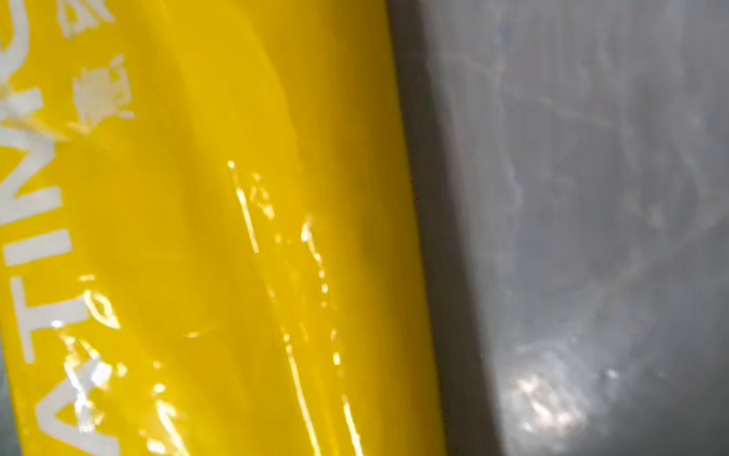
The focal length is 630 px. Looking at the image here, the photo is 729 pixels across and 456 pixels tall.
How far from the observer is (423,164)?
3.78 inches

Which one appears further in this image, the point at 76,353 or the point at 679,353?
the point at 76,353

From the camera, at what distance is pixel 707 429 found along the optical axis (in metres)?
0.075

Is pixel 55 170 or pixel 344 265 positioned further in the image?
pixel 55 170

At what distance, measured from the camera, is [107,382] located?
4.00 inches

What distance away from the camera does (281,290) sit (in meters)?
0.088

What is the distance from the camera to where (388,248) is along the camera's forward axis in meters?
0.086

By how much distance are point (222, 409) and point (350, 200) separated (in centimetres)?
3.5

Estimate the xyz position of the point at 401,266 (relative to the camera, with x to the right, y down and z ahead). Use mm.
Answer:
(6, 5, 87)

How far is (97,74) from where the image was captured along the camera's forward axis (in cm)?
10.0

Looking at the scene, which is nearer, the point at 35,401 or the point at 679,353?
the point at 679,353

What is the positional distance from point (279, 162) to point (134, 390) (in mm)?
42

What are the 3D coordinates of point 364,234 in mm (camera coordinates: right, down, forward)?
(1, 1, 85)

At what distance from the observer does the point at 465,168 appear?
0.092 m

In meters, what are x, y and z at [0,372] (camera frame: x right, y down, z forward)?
(-0.095, 0.037, 0.172)

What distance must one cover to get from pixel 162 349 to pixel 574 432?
0.062 meters

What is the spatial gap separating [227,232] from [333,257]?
0.057ft

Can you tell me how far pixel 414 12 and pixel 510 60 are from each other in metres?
0.017

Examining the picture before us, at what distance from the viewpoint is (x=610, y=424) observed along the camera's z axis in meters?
0.082

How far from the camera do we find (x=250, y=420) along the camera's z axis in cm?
9.1

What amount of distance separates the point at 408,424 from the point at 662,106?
2.02 inches
